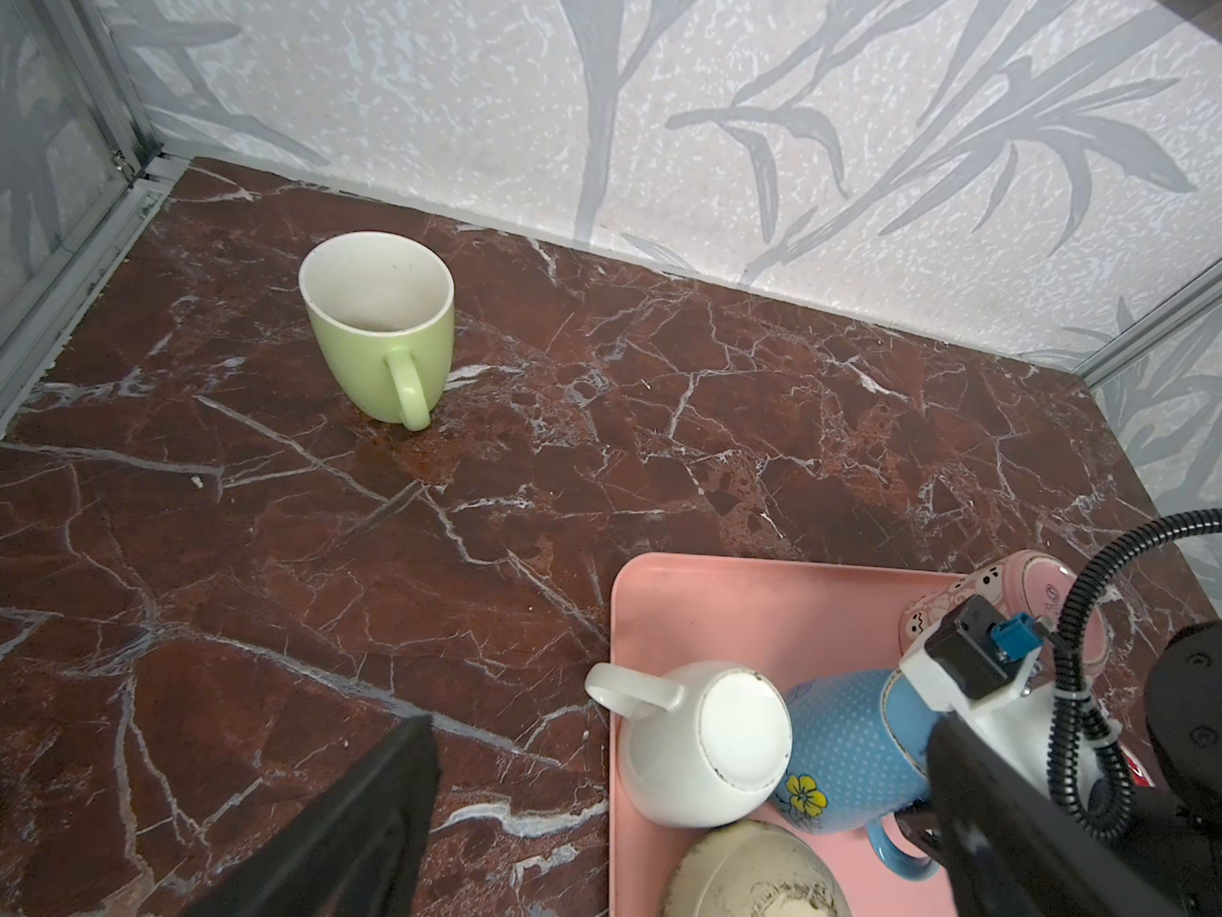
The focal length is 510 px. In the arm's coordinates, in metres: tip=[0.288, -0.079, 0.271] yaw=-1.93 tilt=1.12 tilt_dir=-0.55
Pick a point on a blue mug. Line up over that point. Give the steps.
Blue mug: at (861, 717)
Spot straight below the gripper: (529, 814)
Error right in the picture ≈ 0.161 m
Error up in the picture ≈ 0.039 m
Picture right, in the arm's axes = (cos(yaw), sin(yaw)) = (cos(-1.93), sin(-1.93)) = (-0.352, -0.936)
Picture up, in the arm's axes = (-sin(yaw), cos(yaw)) = (0.936, -0.352)
Move = error right × picture right + error up × picture up = 0.161 × (-0.352, -0.936) + 0.039 × (0.936, -0.352) = (-0.020, -0.164) m
Goal = tip + move = (0.288, -0.079) + (-0.020, -0.164) = (0.268, -0.243) m
Distance to move = √((-0.020)² + (-0.164)²) = 0.165 m
Already lined up (within 0.02 m)? 0.165 ≥ 0.02, so no
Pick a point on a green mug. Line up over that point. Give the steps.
Green mug: at (377, 288)
Spot straight below the gripper: (529, 814)
Error right in the picture ≈ -0.156 m
Error up in the picture ≈ 0.280 m
Picture right, in the arm's axes = (cos(yaw), sin(yaw)) = (cos(-1.93), sin(-1.93)) = (-0.352, -0.936)
Picture up, in the arm's axes = (-sin(yaw), cos(yaw)) = (0.936, -0.352)
Move = error right × picture right + error up × picture up = -0.156 × (-0.352, -0.936) + 0.280 × (0.936, -0.352) = (0.317, 0.047) m
Goal = tip + move = (0.288, -0.079) + (0.317, 0.047) = (0.605, -0.032) m
Distance to move = √(0.317² + 0.047²) = 0.320 m
Already lined up (within 0.02 m)? 0.320 ≥ 0.02, so no
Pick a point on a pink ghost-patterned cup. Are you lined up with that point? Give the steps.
Pink ghost-patterned cup: at (1029, 581)
Spot straight below the gripper: (529, 814)
Error right in the picture ≈ 0.305 m
Error up in the picture ≈ 0.125 m
Picture right, in the arm's axes = (cos(yaw), sin(yaw)) = (cos(-1.93), sin(-1.93)) = (-0.352, -0.936)
Picture up, in the arm's axes = (-sin(yaw), cos(yaw)) = (0.936, -0.352)
Move = error right × picture right + error up × picture up = 0.305 × (-0.352, -0.936) + 0.125 × (0.936, -0.352) = (0.010, -0.329) m
Goal = tip + move = (0.288, -0.079) + (0.010, -0.329) = (0.298, -0.408) m
Distance to move = √(0.010² + (-0.329)²) = 0.329 m
Lined up (within 0.02 m)? 0.329 ≥ 0.02, so no
